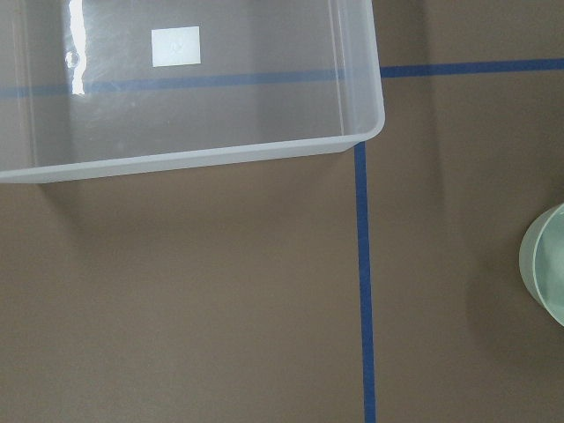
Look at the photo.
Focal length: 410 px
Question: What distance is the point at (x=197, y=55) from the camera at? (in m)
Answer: about 0.377 meters

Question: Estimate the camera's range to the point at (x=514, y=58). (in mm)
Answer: about 362 millimeters

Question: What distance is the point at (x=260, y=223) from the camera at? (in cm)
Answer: about 37.2 centimeters

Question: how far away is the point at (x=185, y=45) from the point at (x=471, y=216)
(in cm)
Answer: about 30.2 centimeters

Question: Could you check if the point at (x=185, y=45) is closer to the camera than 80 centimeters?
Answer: yes

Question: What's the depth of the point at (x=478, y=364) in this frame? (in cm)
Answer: about 36.1 centimeters

